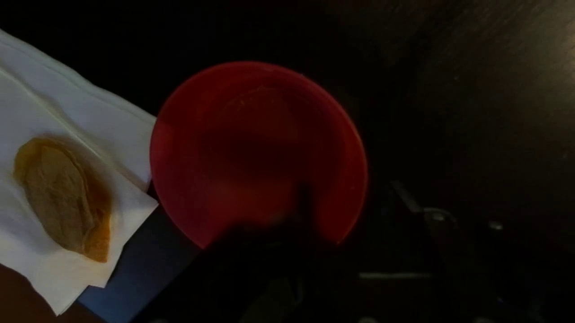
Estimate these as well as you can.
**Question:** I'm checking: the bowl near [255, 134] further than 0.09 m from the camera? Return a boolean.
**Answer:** True

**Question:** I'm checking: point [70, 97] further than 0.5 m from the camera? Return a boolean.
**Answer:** False

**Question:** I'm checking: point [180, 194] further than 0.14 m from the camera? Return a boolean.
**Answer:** True

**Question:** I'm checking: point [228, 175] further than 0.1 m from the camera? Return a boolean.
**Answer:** True

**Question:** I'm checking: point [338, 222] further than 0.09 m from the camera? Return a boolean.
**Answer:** True

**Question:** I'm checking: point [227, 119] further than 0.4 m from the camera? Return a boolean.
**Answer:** False

